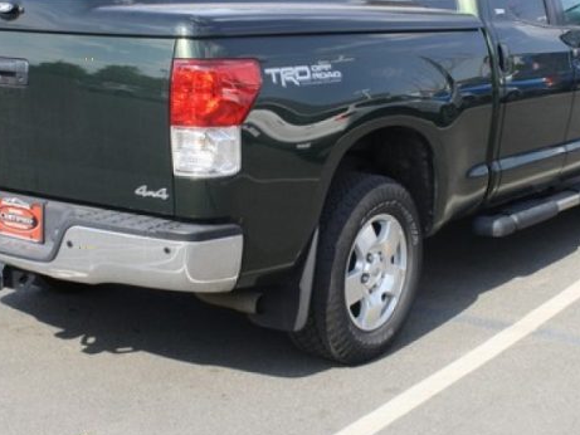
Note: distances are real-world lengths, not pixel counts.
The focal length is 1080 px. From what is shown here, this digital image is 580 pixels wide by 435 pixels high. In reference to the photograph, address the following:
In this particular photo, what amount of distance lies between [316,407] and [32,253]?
4.41 feet

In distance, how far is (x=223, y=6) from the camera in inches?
183

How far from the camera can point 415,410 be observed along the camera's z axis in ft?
14.9

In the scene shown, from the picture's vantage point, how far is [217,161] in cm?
410

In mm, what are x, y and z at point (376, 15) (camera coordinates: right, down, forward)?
(399, -928, 4938)

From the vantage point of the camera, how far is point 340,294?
4.77 meters

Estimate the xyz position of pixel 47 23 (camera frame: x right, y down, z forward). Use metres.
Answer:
(-0.98, -0.78, 4.38)

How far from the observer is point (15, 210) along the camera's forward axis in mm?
4571

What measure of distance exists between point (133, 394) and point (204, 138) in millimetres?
1286

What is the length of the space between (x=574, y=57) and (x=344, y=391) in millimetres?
2858

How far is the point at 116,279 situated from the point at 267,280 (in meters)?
0.63

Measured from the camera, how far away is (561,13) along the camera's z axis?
6.54 meters

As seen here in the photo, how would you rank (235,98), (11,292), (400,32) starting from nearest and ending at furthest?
(235,98)
(400,32)
(11,292)

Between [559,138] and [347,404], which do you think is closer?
[347,404]

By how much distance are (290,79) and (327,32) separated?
1.25 ft

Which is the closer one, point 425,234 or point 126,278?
point 126,278

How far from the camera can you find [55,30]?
436 cm

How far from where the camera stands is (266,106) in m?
4.21

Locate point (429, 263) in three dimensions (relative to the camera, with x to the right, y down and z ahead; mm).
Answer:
(881, 290, 6816)

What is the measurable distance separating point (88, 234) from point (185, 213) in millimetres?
409

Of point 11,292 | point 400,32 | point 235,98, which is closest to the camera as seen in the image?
point 235,98

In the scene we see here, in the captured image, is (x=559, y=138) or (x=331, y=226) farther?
(x=559, y=138)

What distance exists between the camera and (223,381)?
4.88 meters
